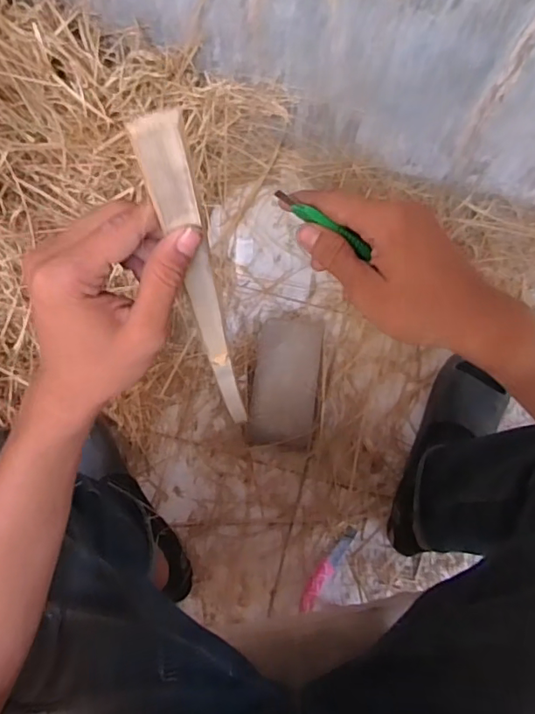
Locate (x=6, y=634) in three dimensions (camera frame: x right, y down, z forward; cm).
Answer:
(-16.4, 17.5, 33.1)

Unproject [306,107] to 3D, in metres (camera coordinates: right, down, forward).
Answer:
(0.068, -0.436, 0.917)

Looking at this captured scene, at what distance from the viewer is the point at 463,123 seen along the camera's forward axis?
856mm

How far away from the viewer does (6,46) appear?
29.21 inches

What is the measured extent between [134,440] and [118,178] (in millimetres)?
435

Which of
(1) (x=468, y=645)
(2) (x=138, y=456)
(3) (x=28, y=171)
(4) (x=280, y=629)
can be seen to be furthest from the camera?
(2) (x=138, y=456)

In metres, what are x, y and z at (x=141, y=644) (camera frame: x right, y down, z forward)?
(-0.109, 0.249, 0.455)

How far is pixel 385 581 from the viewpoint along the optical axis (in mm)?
839

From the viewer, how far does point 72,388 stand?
29.9 cm

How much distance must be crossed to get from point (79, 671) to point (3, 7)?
2.777ft

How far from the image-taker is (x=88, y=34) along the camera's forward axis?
32.18 inches

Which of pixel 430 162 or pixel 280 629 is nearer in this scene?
pixel 280 629

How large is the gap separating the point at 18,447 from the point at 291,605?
662 mm

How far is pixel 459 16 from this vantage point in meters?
0.688

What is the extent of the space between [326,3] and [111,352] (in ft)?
2.183

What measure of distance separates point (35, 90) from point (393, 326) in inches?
27.73

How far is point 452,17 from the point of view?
0.693 metres

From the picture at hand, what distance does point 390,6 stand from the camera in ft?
2.303

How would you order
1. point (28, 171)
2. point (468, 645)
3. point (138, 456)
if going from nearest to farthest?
1. point (468, 645)
2. point (28, 171)
3. point (138, 456)

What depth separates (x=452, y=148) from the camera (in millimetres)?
914

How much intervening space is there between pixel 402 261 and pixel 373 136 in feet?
2.346

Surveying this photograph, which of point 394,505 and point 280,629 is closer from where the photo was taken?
point 280,629
